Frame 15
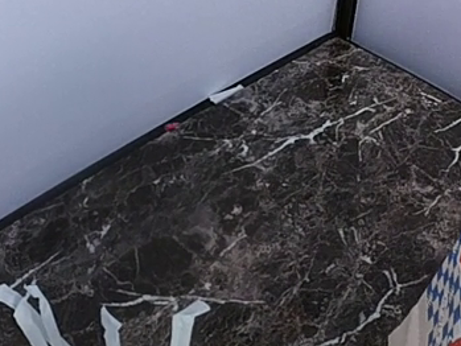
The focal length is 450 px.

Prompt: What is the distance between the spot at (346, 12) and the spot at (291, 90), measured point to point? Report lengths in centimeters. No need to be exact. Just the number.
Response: 28

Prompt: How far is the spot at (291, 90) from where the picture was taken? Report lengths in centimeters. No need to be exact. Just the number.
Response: 71

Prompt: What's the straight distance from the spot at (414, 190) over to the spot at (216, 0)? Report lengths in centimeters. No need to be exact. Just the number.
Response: 38

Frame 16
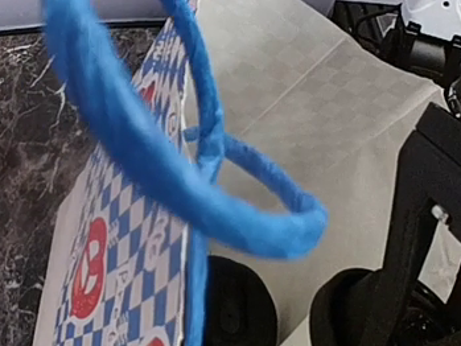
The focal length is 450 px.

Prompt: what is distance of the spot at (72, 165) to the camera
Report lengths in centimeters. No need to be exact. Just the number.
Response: 49

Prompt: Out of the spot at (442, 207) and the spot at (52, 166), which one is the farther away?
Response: spot at (52, 166)

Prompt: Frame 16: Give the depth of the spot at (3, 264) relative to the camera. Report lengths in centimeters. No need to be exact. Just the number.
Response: 42

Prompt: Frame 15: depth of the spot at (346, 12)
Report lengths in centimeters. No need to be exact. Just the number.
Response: 87

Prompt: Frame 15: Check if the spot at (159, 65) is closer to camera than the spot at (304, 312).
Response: no

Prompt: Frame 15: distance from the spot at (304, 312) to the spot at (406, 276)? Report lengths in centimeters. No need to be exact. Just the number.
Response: 13

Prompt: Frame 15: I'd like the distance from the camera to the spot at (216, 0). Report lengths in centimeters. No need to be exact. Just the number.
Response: 62

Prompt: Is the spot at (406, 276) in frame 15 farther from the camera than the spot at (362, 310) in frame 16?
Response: yes

